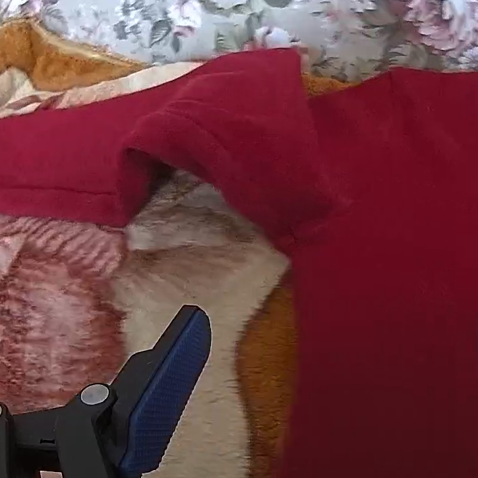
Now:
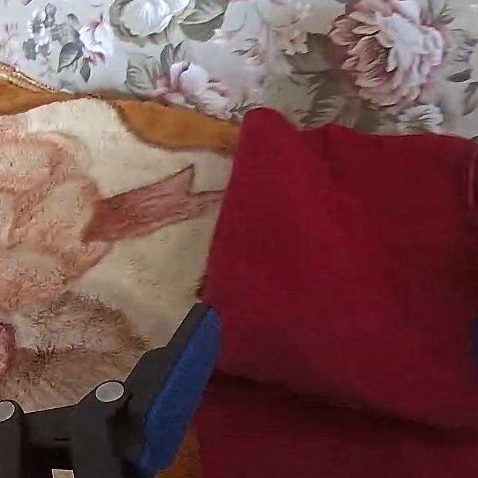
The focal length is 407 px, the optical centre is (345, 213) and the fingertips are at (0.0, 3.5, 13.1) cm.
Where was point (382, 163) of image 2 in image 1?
[448, 95]
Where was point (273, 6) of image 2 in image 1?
out of view
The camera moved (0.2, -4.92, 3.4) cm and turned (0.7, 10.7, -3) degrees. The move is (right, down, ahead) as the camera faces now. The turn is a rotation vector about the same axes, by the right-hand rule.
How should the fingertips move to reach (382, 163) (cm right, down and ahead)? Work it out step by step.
In image 1: (448, 95)
Lens distortion: too large to triangulate
Estimated depth ≈ 26.9 cm
Right of the camera = (x - centre x) · depth / focal length = (382 - 345) · 26.9 / 407 = 2.4 cm
Down from the camera = (y - centre y) · depth / focal length = (163 - 213) · 26.9 / 407 = -3.3 cm
Offset = (right, down, depth) - fingertips = (2.4, -3.3, 26.9) - (0.0, 3.5, 13.1) = (2.4, -6.8, 13.8) cm
Between the fingers? no
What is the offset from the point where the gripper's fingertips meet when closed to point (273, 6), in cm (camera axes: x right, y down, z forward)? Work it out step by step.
In image 1: out of view, so can't triangulate
Estimated depth ≈ 24.8 cm
Right of the camera ≈ -4.9 cm
Down from the camera ≈ -14.1 cm
Offset = (right, down, depth) - fingertips = (-4.9, -14.1, 24.8) - (0.0, 3.5, 13.1) = (-4.9, -17.6, 11.7) cm
Between the fingers? no
